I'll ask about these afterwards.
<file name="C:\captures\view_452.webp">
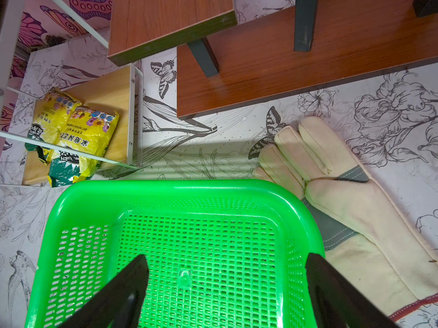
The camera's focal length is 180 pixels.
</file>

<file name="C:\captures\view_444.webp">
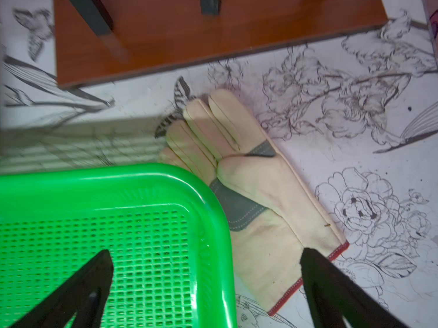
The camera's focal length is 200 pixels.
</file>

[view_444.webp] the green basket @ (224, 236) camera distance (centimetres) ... 15.7
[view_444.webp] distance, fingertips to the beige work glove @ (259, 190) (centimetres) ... 15.9
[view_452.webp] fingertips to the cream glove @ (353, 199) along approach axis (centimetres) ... 12.6
